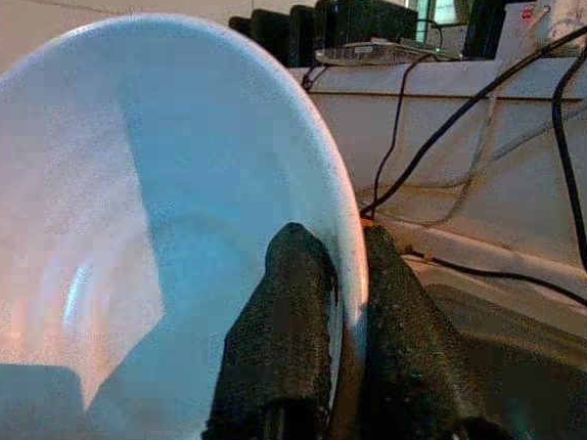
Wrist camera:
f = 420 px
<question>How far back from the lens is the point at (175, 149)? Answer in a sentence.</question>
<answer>From the viewpoint of this photo, the point at (175, 149) is 5.4 inches away.</answer>
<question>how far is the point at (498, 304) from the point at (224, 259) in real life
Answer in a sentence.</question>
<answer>The vector from the point at (224, 259) to the point at (498, 304) has a length of 14.1 inches.</answer>
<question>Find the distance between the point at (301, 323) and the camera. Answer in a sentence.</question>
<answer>From the viewpoint of this photo, the point at (301, 323) is 2.5 inches away.</answer>
